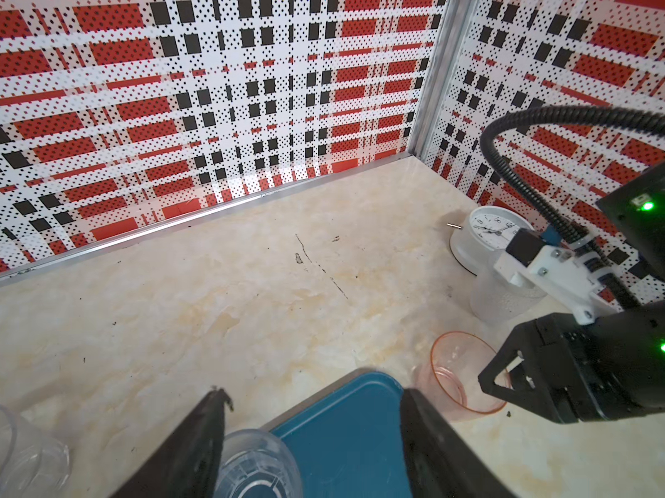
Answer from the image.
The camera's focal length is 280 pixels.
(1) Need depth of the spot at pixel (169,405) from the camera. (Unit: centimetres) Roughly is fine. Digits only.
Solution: 30
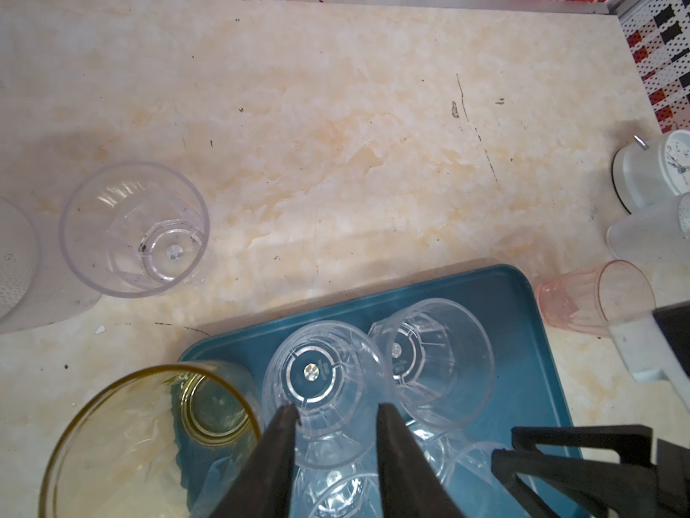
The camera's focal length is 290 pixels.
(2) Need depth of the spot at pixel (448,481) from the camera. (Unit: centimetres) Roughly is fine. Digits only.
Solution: 29
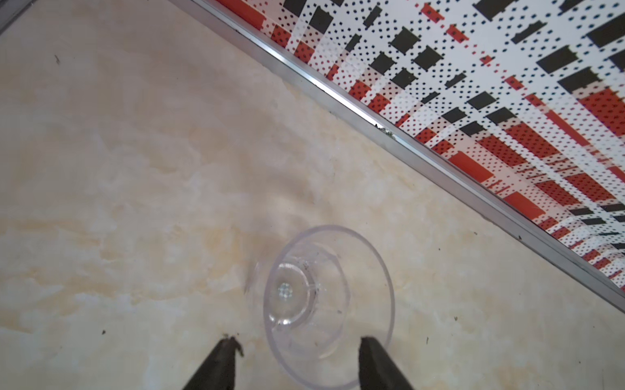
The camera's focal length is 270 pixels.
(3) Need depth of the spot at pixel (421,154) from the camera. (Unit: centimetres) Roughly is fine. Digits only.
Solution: 38
